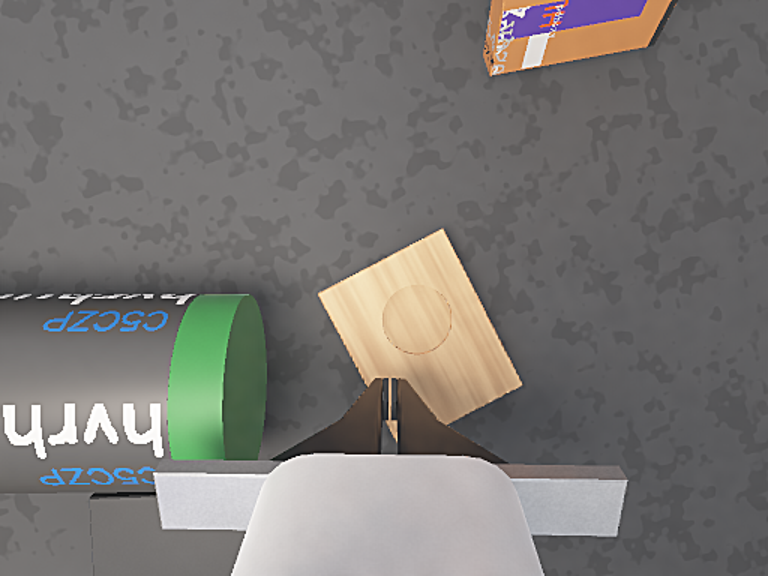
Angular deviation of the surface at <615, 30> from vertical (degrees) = 25
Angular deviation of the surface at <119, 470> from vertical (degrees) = 58
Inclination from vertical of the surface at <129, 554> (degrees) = 90
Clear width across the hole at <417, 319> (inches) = 1.1
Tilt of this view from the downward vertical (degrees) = 3
